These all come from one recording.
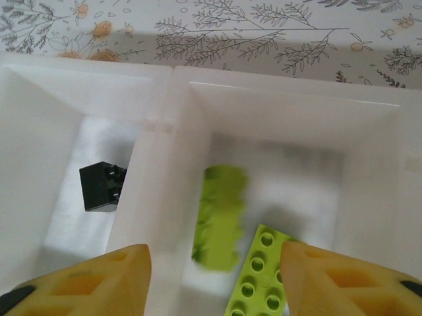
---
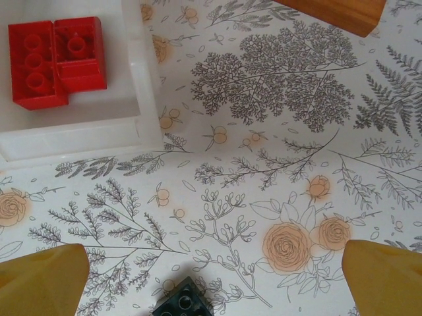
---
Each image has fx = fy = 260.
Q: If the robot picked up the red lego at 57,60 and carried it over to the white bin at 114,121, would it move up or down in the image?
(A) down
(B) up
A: A
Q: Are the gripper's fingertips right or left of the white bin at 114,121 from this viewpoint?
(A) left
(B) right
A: B
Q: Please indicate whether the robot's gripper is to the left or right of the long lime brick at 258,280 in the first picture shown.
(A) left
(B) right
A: A
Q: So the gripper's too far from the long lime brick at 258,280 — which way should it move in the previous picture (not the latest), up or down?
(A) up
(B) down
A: B
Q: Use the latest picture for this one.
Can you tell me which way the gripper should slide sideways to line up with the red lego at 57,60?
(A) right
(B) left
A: B
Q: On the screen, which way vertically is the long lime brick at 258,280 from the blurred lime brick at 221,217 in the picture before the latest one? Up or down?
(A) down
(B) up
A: A
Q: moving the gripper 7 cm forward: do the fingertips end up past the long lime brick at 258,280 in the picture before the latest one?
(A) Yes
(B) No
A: A
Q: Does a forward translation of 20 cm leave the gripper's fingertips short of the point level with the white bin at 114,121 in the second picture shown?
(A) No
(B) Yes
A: A
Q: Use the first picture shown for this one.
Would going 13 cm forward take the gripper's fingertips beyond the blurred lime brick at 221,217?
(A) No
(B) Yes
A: B
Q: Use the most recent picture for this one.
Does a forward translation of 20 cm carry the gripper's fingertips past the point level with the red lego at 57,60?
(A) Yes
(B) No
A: A
